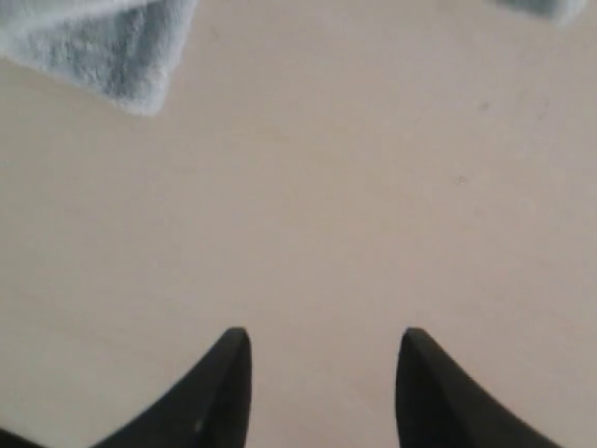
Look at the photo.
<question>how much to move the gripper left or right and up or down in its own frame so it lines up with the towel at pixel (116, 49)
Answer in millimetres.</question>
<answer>88 mm to the left; 66 mm up.</answer>
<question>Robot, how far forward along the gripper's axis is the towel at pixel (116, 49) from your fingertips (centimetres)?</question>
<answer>13.1 cm.</answer>
